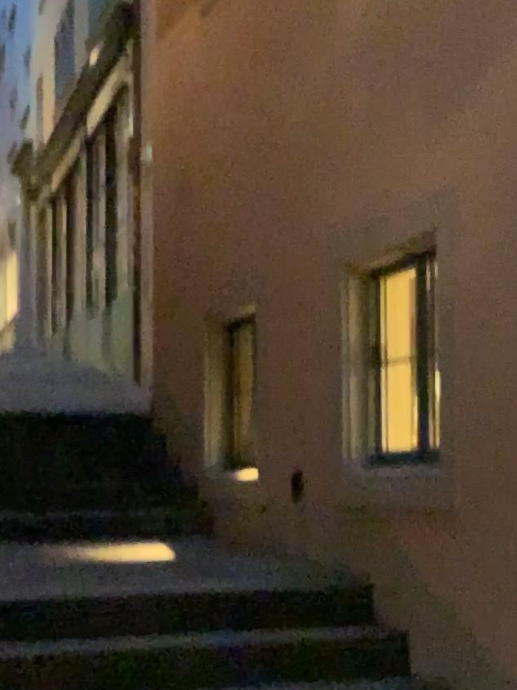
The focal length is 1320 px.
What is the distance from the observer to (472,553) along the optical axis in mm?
4724

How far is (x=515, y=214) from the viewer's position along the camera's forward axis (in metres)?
4.52

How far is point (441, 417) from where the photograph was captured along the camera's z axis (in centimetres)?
498

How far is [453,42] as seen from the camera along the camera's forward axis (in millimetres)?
4973

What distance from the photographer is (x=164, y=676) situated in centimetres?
484

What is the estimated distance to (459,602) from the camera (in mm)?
4805
